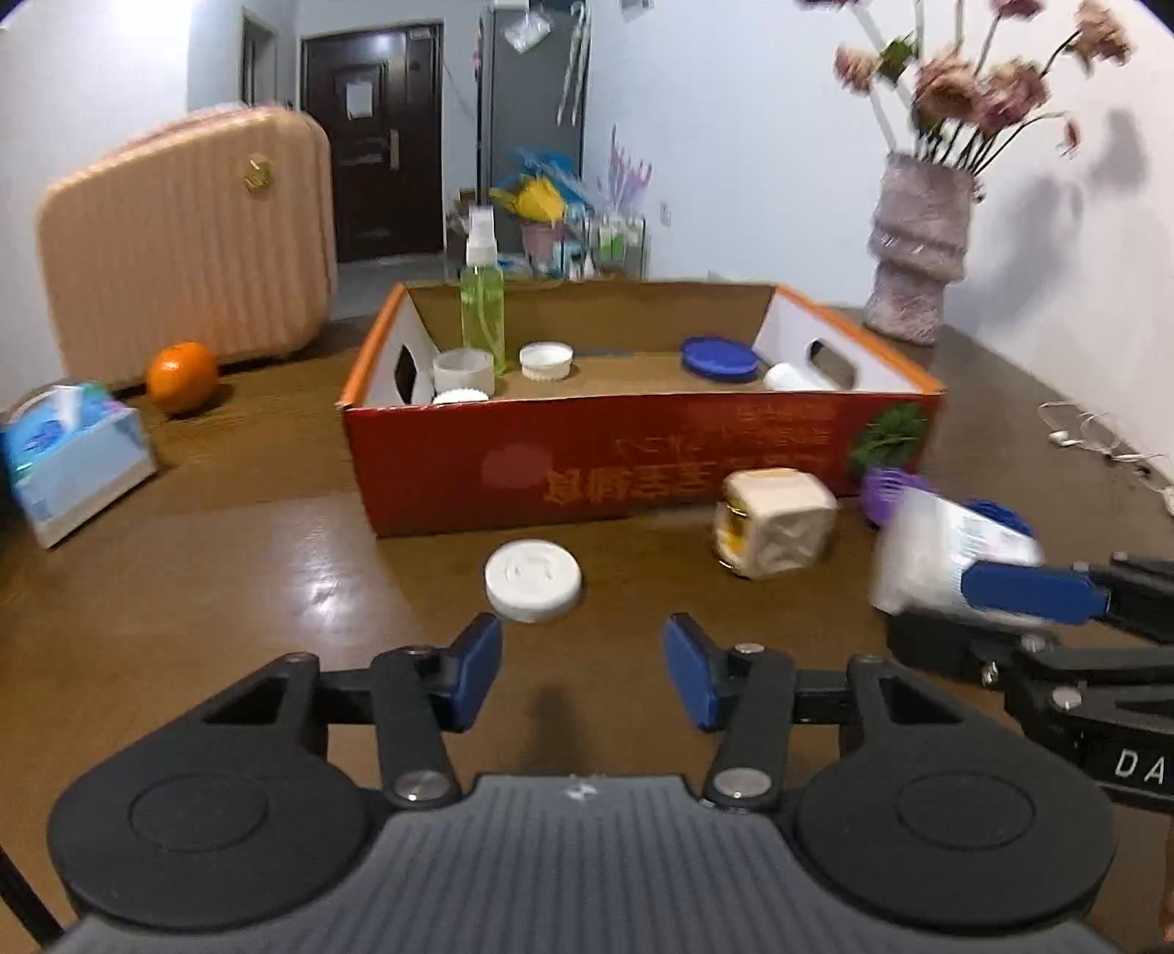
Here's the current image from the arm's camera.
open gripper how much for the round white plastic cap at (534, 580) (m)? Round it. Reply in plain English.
Width-wise, the round white plastic cap at (534, 580) comes in at 0.04m.
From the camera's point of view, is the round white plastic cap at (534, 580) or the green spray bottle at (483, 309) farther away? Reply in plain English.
Of the green spray bottle at (483, 309) and the round white plastic cap at (534, 580), the more distant from the viewpoint is the green spray bottle.
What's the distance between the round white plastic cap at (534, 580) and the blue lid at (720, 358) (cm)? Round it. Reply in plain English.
distance from the round white plastic cap at (534, 580) to the blue lid at (720, 358) is roughly 28cm
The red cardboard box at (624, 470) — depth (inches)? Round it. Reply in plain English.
The depth of the red cardboard box at (624, 470) is 10in.
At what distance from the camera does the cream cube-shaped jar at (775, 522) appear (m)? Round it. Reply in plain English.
In this image, the depth of the cream cube-shaped jar at (775, 522) is roughly 0.23m.
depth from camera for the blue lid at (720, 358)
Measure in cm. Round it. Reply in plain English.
In this image, the depth of the blue lid at (720, 358) is roughly 43cm.
